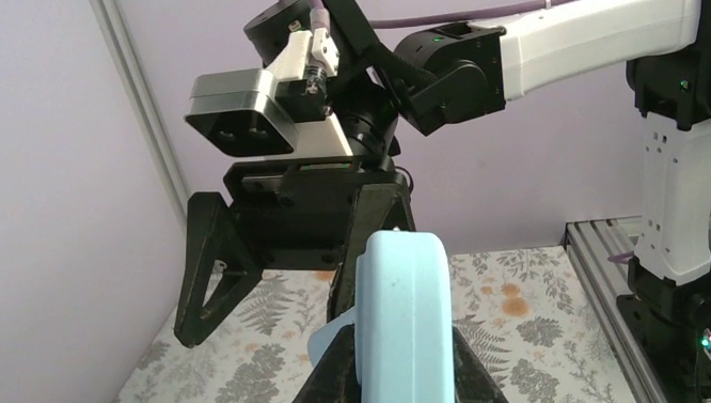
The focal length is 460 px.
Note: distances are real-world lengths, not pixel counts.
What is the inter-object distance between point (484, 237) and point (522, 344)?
11.12 inches

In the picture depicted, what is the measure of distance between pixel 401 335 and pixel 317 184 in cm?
17.9

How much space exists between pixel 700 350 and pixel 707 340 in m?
0.06

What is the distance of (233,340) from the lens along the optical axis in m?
0.76

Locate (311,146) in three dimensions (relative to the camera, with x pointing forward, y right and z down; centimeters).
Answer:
(24.2, -2.3, -2.8)

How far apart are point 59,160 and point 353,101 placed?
51.8 cm

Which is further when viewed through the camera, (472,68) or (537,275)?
(537,275)

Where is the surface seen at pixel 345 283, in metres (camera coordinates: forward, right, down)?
(0.207, -0.004, 0.036)

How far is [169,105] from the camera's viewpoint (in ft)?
2.74

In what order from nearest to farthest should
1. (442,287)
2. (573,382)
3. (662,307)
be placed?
(442,287) → (662,307) → (573,382)

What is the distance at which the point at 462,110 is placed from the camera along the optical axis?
0.30m

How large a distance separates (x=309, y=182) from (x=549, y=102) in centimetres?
63.9

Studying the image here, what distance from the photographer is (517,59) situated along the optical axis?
11.94 inches

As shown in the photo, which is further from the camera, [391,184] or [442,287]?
[391,184]

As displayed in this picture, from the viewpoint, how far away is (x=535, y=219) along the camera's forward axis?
2.827 feet

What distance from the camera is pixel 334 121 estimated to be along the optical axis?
241 mm

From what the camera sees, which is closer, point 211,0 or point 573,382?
point 573,382

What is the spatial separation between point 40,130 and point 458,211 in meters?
0.66

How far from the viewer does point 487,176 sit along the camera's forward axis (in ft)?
2.72

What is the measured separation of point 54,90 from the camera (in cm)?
64.7

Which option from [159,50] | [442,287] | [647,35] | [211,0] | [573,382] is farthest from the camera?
[159,50]

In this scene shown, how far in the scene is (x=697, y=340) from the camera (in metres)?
0.52

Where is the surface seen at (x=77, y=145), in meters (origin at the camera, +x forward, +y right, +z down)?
(0.681, -0.394, -0.080)
